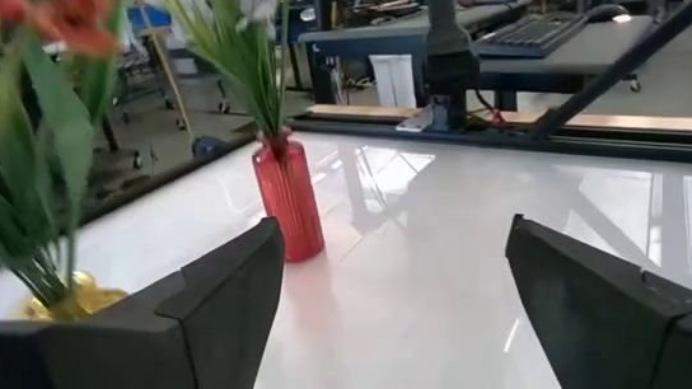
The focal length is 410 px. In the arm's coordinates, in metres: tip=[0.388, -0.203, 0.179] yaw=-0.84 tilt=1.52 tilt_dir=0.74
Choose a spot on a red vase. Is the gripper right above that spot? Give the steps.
Red vase: at (279, 158)
Where the gripper would land: below the image
Offset right in the image ≈ -0.094 m
Offset up in the image ≈ 0.262 m
Image right, in the arm's axes = (cos(yaw), sin(yaw)) = (cos(-0.84), sin(-0.84)) = (0.667, -0.745)
Image up, in the arm's axes = (-sin(yaw), cos(yaw)) = (0.745, 0.667)
Move = offset right × image right + offset up × image up = -0.094 × (0.667, -0.745) + 0.262 × (0.745, 0.667) = (0.132, 0.245) m
Goal = tip + move = (0.388, -0.203) + (0.132, 0.245) = (0.520, 0.042) m
Length of the move = √(0.132² + 0.245²) = 0.278 m
Lined up (within 0.02 m)? 0.278 ≥ 0.02, so no
